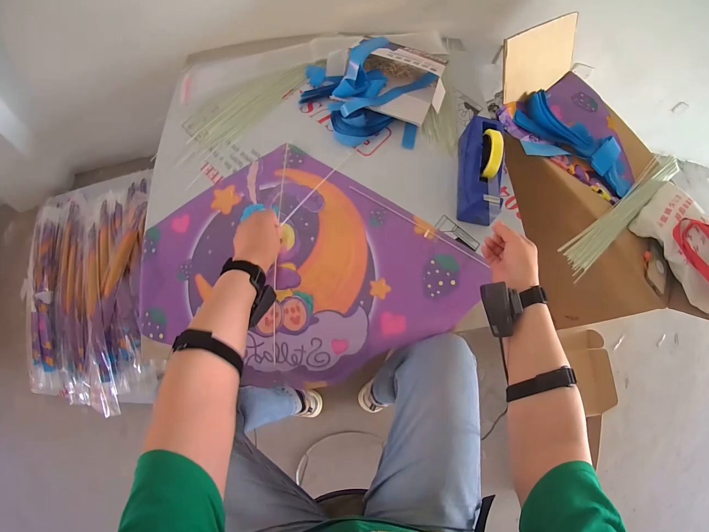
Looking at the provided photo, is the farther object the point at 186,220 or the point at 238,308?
the point at 186,220

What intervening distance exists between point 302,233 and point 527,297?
1.304ft

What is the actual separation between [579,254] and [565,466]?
0.451m

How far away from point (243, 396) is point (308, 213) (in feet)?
1.287

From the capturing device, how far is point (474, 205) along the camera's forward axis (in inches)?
22.56

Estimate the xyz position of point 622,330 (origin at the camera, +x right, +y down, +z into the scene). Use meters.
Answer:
(1.039, 0.257, 1.012)

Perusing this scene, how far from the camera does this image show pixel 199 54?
2.381ft

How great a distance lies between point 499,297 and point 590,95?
0.765 m

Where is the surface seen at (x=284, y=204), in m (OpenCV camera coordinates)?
(-0.132, -0.114, 0.627)

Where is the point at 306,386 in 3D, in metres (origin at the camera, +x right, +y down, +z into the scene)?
(-0.093, 0.221, 0.601)

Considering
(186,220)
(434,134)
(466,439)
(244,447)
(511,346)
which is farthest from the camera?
(434,134)

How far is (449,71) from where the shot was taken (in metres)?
0.740

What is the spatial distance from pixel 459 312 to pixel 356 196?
0.289 meters

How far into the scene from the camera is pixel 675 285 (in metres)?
0.557

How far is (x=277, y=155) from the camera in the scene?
64.9cm

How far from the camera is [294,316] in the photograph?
57.5cm

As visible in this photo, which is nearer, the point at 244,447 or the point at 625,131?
the point at 244,447

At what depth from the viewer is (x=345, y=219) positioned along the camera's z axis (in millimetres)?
624

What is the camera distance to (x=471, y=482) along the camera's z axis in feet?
1.431

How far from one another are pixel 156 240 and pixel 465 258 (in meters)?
0.608

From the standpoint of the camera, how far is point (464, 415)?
0.473 m

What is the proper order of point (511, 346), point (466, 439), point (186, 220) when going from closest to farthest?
point (511, 346) < point (466, 439) < point (186, 220)

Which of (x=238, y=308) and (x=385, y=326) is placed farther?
(x=385, y=326)
